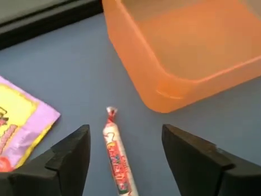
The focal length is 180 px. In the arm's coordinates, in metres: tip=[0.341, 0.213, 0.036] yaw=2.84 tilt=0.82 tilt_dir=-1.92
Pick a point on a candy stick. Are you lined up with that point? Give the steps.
Candy stick: at (117, 155)
Spot straight below the gripper: (120, 146)
Gap right in the image ≈ -0.002 m
Gap up in the image ≈ -0.007 m
Image right, in the arm's axes = (cos(yaw), sin(yaw)) = (cos(2.84), sin(2.84)) = (-0.955, 0.297)
Image up, in the arm's axes = (-sin(yaw), cos(yaw)) = (-0.297, -0.955)
Move = gap right × image right + gap up × image up = -0.002 × (-0.955, 0.297) + (-0.007) × (-0.297, -0.955) = (0.004, 0.006) m
Target = tip + move = (0.341, 0.213) + (0.004, 0.006) = (0.345, 0.219) m
Distance to move = √(0.004² + 0.006²) = 0.007 m
Lined up (within 0.02 m)? 0.007 < 0.02, so yes
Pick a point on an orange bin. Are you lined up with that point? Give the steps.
Orange bin: at (197, 51)
Spot straight below the gripper: (120, 146)
Gap right in the image ≈ 0.079 m
Gap up in the image ≈ 0.094 m
Image right, in the arm's axes = (cos(yaw), sin(yaw)) = (cos(2.84), sin(2.84)) = (-0.955, 0.297)
Image up, in the arm's axes = (-sin(yaw), cos(yaw)) = (-0.297, -0.955)
Move = gap right × image right + gap up × image up = 0.079 × (-0.955, 0.297) + 0.094 × (-0.297, -0.955) = (-0.103, -0.066) m
Target = tip + move = (0.341, 0.213) + (-0.103, -0.066) = (0.238, 0.147) m
Distance to move = √((-0.103)² + (-0.066)²) = 0.122 m
Lined up (within 0.02 m)? 0.122 ≥ 0.02, so no
